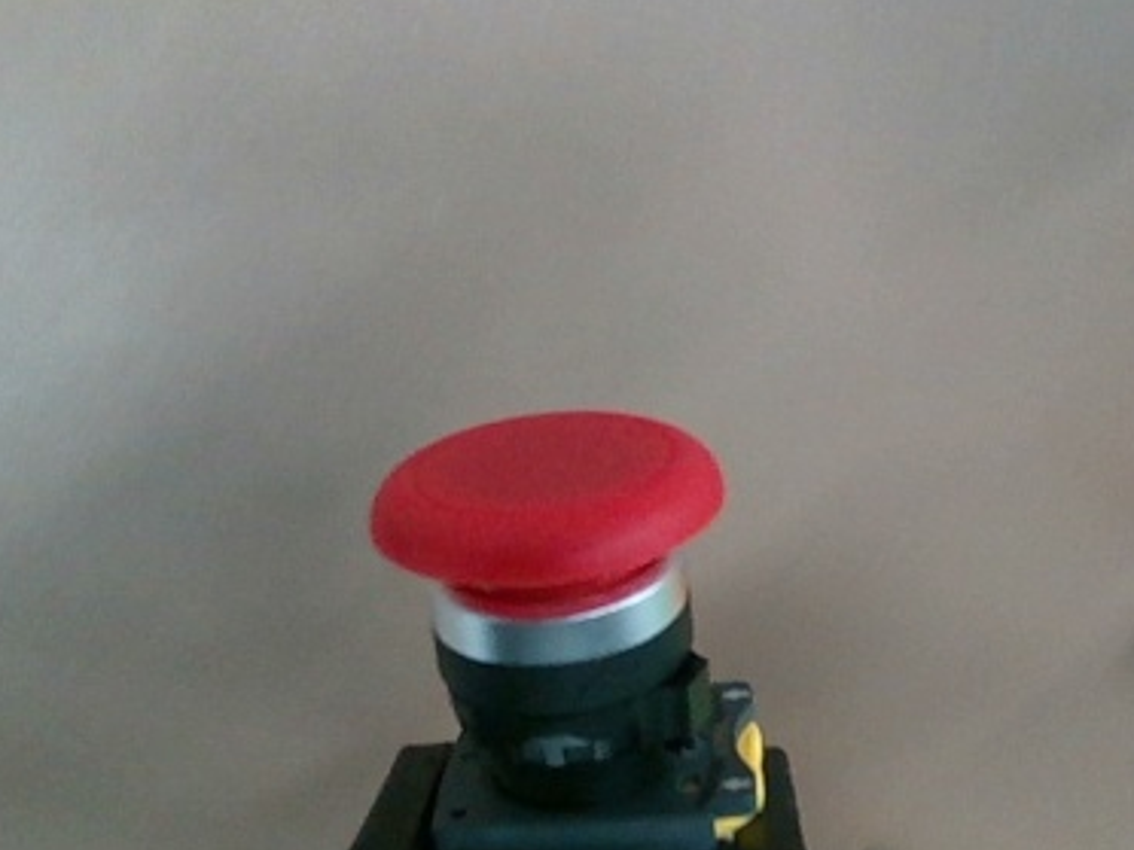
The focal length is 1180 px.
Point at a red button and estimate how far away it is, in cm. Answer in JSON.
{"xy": [534, 513], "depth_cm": 12.7}
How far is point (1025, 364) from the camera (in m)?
0.35
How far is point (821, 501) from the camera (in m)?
0.36
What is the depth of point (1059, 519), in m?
0.37
